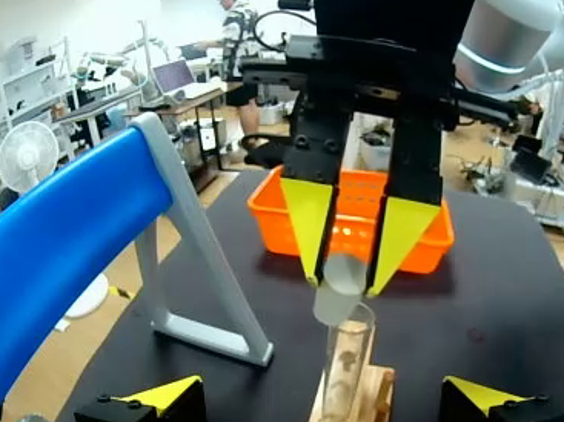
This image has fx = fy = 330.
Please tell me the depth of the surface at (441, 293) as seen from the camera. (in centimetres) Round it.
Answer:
41 cm
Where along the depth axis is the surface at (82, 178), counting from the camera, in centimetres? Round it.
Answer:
18 cm
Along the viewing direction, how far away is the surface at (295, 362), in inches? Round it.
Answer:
13 in
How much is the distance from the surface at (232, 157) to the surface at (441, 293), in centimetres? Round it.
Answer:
274 cm
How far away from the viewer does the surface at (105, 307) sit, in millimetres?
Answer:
1523 mm
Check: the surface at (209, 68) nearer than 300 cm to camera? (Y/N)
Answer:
N
